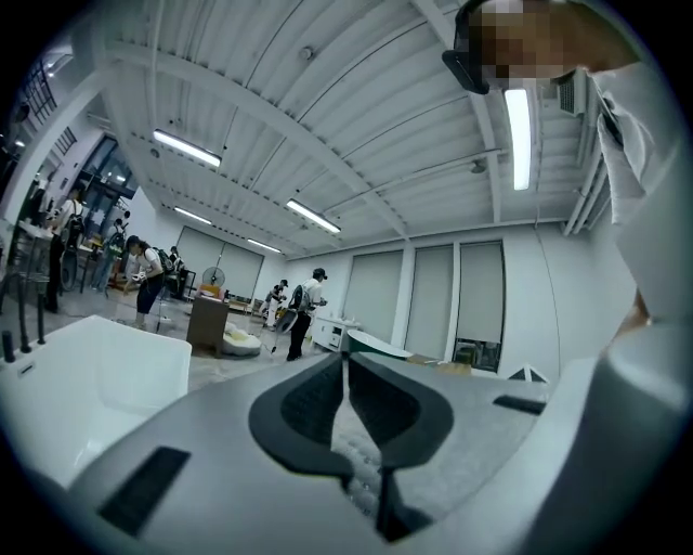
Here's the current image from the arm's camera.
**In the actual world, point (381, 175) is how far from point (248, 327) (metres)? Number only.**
4.74

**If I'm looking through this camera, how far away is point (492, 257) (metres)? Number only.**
2.30

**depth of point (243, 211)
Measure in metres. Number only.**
3.78

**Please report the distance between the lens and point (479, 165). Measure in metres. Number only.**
1.16

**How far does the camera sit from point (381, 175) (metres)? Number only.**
2.11

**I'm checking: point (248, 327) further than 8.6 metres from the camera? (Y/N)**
N

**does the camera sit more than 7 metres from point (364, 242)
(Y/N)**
N

